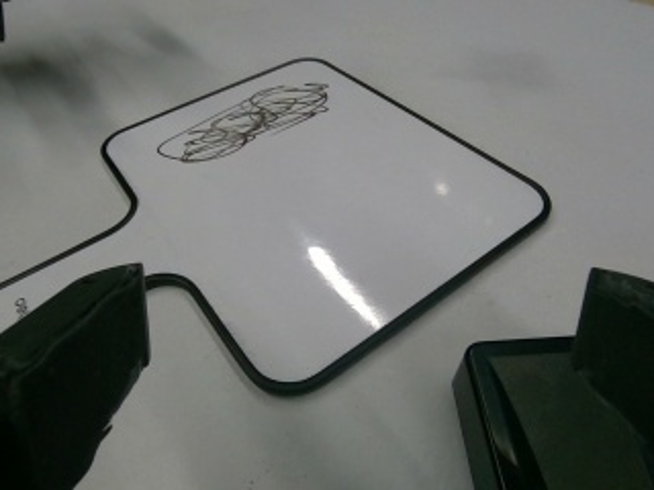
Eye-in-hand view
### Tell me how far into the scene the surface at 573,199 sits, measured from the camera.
The camera is 21.5 centimeters from the surface at 573,199.

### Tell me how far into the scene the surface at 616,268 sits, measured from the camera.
The camera is 18.7 centimeters from the surface at 616,268.

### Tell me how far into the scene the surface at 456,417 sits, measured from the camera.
The camera is 15.0 centimeters from the surface at 456,417.

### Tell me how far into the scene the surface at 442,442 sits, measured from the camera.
The camera is 14.4 centimeters from the surface at 442,442.

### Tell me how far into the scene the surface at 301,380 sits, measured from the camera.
The camera is 15.7 centimeters from the surface at 301,380.

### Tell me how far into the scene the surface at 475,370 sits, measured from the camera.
The camera is 13.3 centimeters from the surface at 475,370.

